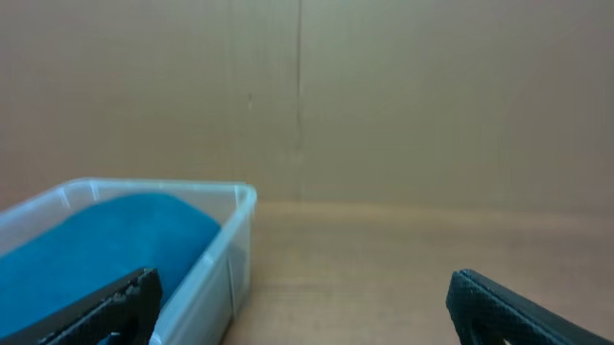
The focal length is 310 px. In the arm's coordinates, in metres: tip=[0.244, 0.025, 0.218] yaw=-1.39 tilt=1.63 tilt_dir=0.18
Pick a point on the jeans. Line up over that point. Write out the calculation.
Jeans: pixel (96, 243)
Where the gripper would land: below the picture
Offset right in the picture ≈ -0.200 m
Offset up in the picture ≈ 0.168 m
Picture right, in the arm's axes = (cos(yaw), sin(yaw)) = (cos(-1.39), sin(-1.39)) = (0.180, -0.984)
Picture up, in the arm's axes = (-sin(yaw), cos(yaw)) = (0.984, 0.180)
Move = offset right × picture right + offset up × picture up = -0.200 × (0.180, -0.984) + 0.168 × (0.984, 0.180) = (0.129, 0.227) m
Target = tip + move = (0.244, 0.025) + (0.129, 0.227) = (0.373, 0.252) m
Distance to move = √(0.129² + 0.227²) = 0.261 m
Lined up to begin with (within 0.02 m)? 0.261 ≥ 0.02, so no
